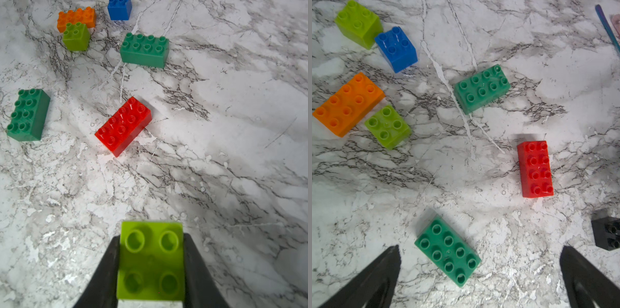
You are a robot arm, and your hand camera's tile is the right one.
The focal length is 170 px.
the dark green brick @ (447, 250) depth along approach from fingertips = 5.1 cm
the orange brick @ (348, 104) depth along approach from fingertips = 12.0 cm
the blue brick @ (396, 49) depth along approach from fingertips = 15.1 cm
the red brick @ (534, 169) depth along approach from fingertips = 11.1 cm
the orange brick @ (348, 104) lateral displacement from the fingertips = 13.4 cm to the left
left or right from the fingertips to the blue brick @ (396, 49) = Left
